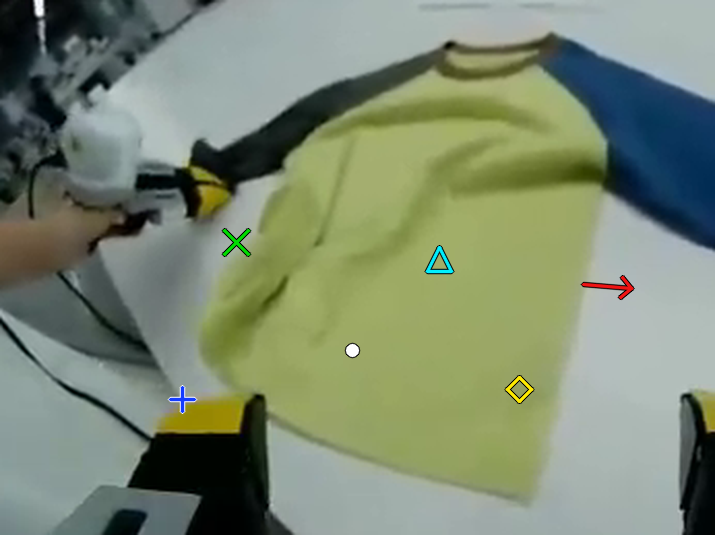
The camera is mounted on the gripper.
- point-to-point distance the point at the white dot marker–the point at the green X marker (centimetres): 19.1
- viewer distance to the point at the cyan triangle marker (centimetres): 28.5
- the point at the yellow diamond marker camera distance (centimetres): 21.3
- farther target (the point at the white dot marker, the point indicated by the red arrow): point at the white dot marker
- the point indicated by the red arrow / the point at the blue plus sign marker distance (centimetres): 33.7
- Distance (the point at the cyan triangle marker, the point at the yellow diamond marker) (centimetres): 10.5
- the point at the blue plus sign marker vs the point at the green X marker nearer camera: point at the blue plus sign marker
